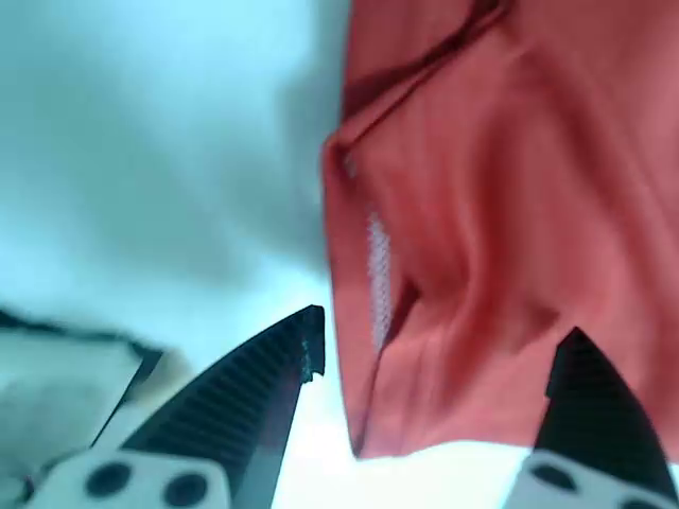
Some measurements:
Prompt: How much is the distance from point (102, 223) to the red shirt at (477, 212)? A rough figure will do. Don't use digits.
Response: Eleven centimetres.

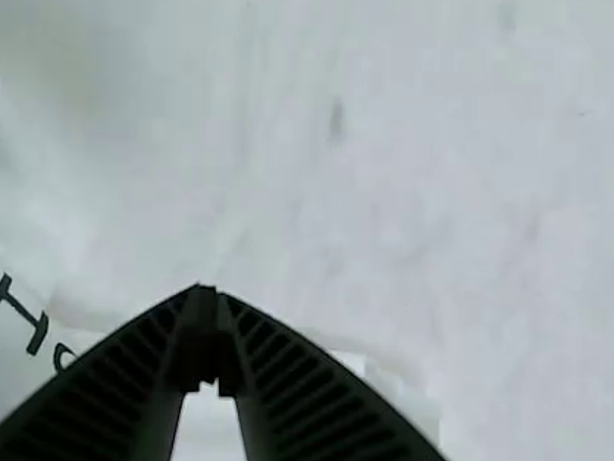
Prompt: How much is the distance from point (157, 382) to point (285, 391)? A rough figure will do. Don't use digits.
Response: Two centimetres.

